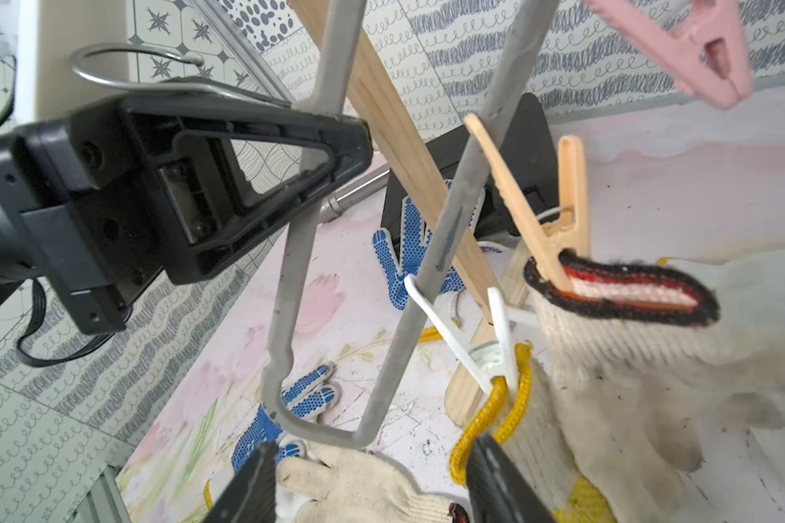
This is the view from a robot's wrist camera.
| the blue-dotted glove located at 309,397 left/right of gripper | left |
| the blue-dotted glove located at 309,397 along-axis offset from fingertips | 0.29 metres |
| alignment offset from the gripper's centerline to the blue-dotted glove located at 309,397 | 0.08 metres to the left; 0.30 metres down |
